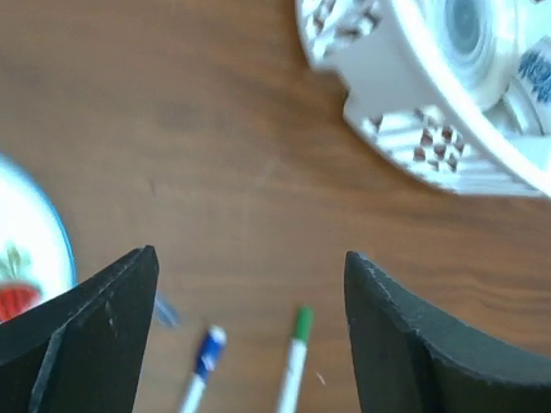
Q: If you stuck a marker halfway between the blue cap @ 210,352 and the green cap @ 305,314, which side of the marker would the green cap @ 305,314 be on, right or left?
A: Right.
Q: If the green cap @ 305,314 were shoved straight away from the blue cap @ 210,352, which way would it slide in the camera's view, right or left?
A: Right.
